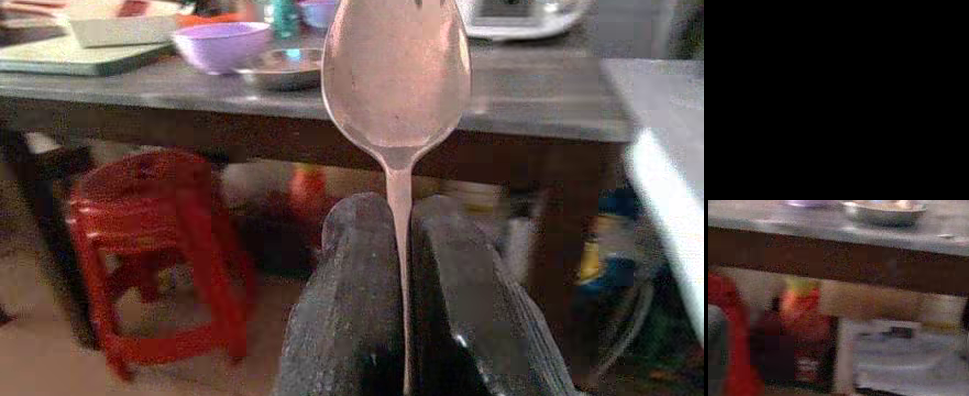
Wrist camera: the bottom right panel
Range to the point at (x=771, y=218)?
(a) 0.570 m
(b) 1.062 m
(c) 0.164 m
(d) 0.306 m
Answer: (a) 0.570 m
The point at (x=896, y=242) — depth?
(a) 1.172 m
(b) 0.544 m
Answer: (b) 0.544 m
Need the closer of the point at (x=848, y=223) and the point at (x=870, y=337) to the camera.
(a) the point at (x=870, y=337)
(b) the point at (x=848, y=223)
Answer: (b) the point at (x=848, y=223)
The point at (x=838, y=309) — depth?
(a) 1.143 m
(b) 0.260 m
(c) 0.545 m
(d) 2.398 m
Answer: (a) 1.143 m
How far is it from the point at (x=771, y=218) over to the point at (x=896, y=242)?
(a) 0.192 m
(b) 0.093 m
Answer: (a) 0.192 m
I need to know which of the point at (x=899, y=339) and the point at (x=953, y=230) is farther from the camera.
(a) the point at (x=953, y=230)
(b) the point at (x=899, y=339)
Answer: (b) the point at (x=899, y=339)
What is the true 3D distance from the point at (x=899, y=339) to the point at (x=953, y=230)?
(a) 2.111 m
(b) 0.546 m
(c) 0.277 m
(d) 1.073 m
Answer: (b) 0.546 m
